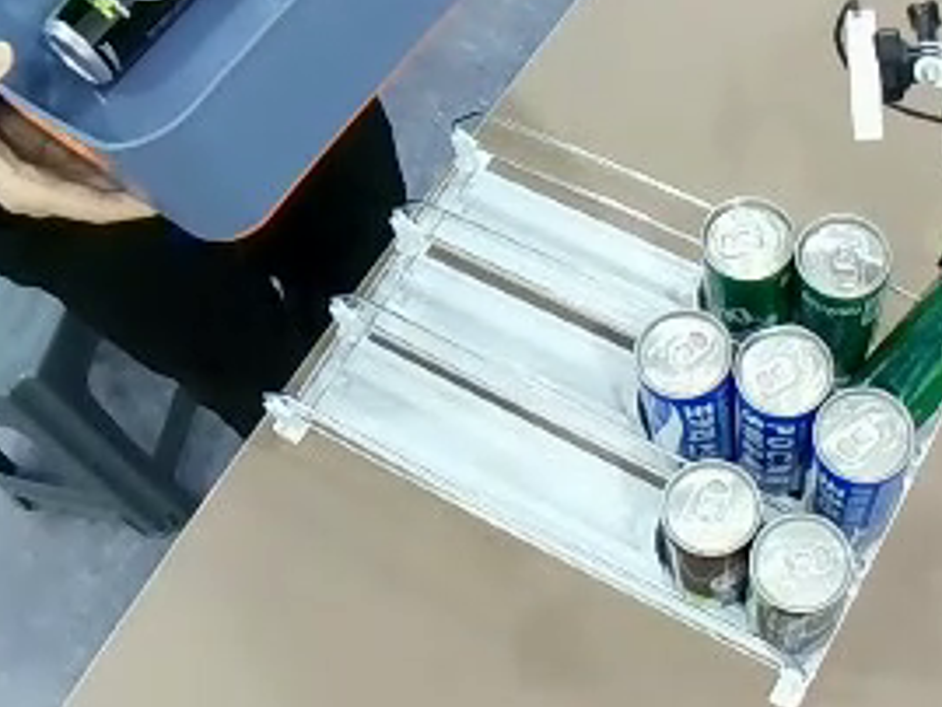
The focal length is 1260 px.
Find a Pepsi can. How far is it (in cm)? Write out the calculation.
Position in the image: (684, 358)
Endpoints: (640, 389), (731, 384)
Apparent span = sqrt((731 - 640)^2 + (389 - 384)^2) = 91 px
Real span: about 4.7 cm
Depth = focal length * real span / apparent span = 1260 * 4.7 / 91 = 65.1 cm
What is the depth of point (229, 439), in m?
1.81
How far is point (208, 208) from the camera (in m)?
0.59
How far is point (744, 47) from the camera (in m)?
0.89
